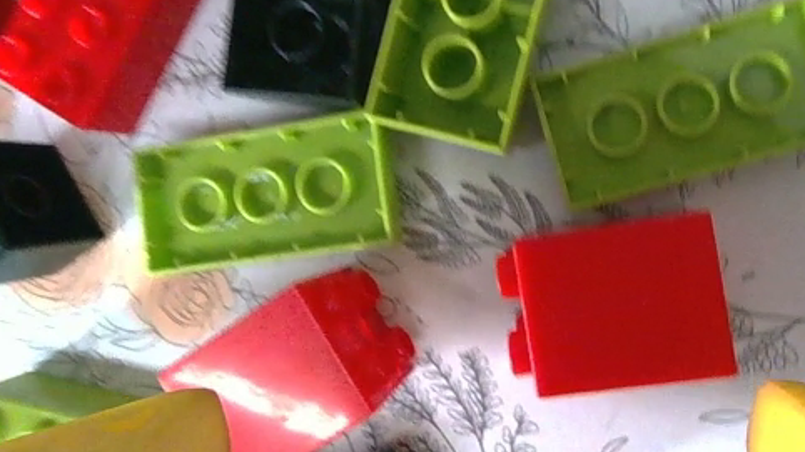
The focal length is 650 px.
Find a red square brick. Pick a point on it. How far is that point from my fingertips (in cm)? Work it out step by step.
Where the fingertips would meet: pixel (489, 419), depth: about 9.3 cm
Red square brick: pixel (618, 302), depth: about 12.5 cm
Forward = object depth - fingertip depth = 12.5 - 9.3 = 3.2 cm
Right of the fingertips: about 2.5 cm
Down from the fingertips: about -1.0 cm
Total distance = sqrt(forward^2 + right^2 + down^2) = sqrt(3.2^2 + 2.5^2 + (-1.0)^2) = 4.2 cm
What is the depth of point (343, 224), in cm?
15.6
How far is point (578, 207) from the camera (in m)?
0.143
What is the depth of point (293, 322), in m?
0.134
